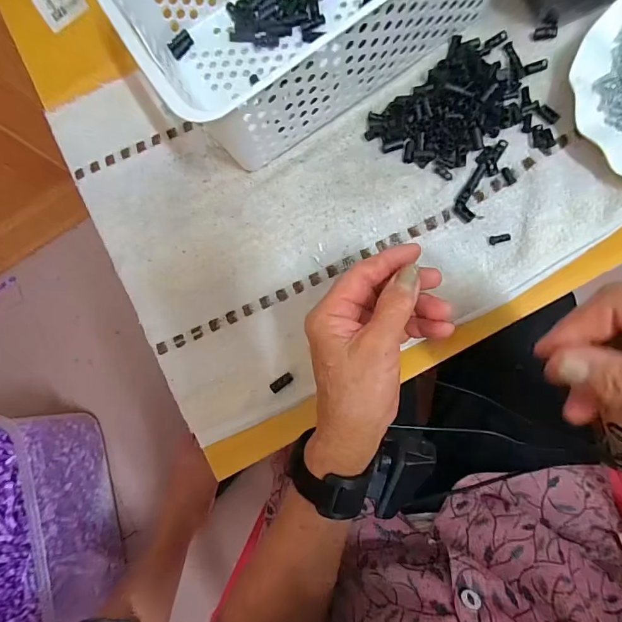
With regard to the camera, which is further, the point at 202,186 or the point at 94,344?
the point at 94,344

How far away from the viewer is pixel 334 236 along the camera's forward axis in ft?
1.194

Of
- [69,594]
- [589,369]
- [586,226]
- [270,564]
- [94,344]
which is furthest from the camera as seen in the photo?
[94,344]

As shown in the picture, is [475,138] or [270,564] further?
[475,138]

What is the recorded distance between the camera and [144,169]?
0.393m

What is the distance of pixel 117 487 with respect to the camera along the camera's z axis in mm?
861

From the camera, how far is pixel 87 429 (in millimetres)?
807

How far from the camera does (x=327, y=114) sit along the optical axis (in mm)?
360

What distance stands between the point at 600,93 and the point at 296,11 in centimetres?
28.5

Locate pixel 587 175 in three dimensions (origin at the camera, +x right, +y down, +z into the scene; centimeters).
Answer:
(23.7, -11.6, 33.9)

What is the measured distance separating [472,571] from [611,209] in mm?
309

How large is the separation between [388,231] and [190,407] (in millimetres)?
241

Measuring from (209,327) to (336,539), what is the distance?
20.7 cm

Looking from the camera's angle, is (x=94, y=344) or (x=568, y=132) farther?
(x=94, y=344)

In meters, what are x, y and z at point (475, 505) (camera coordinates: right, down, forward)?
(0.151, 0.178, 0.363)

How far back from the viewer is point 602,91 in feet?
1.099

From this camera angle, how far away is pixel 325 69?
35.3 centimetres

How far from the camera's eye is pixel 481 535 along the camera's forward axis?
1.119ft

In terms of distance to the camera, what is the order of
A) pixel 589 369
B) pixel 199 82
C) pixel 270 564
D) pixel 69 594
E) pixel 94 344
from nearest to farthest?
pixel 589 369
pixel 270 564
pixel 199 82
pixel 69 594
pixel 94 344

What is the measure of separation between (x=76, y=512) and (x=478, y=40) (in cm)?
92.8

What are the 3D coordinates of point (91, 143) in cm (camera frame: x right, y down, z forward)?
(-22.4, -17.1, 40.5)

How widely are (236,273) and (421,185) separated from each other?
187mm

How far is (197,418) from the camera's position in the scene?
35.8 centimetres
